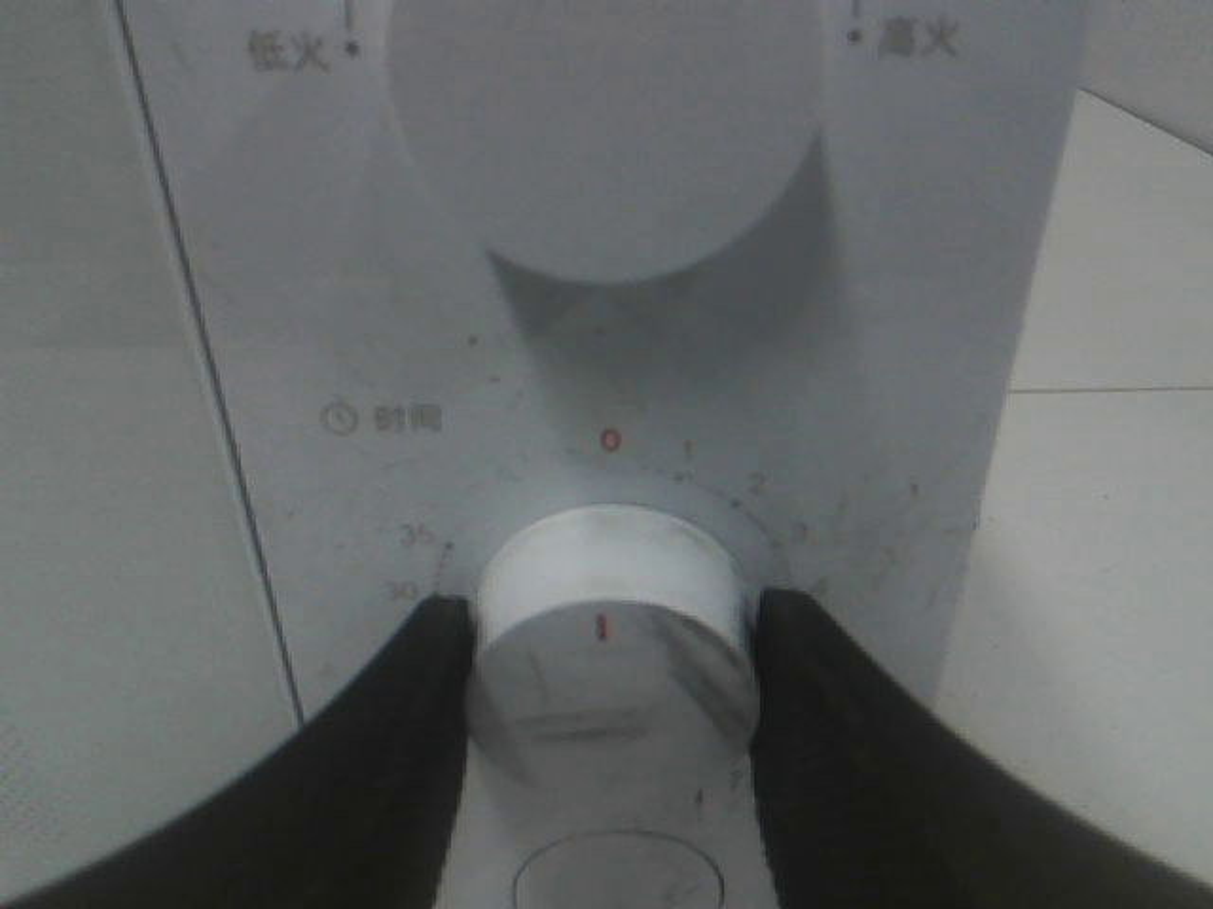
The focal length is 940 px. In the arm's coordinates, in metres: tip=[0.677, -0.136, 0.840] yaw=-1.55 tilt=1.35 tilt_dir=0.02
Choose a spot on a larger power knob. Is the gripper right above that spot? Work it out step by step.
Larger power knob: at (607, 114)
Where the gripper would land: (607, 663)
Offset right in the picture ≈ -0.002 m
Offset up in the picture ≈ -0.003 m
Picture right, in the arm's axes = (cos(yaw), sin(yaw)) = (cos(-1.55), sin(-1.55)) = (0.021, -1.000)
Picture up, in the arm's axes = (-sin(yaw), cos(yaw)) = (1.000, 0.021)
Move = offset right * picture right + offset up * picture up = -0.002 * (0.021, -1.000) + (-0.003) * (1.000, 0.021) = (-0.003, 0.002) m
Target = tip + move = (0.677, -0.136) + (-0.003, 0.002) = (0.674, -0.134) m
Distance to move = sqrt((-0.003)^2 + 0.002^2) = 0.004 m
Lined up (within 0.02 m)? 0.004 < 0.02, so yes
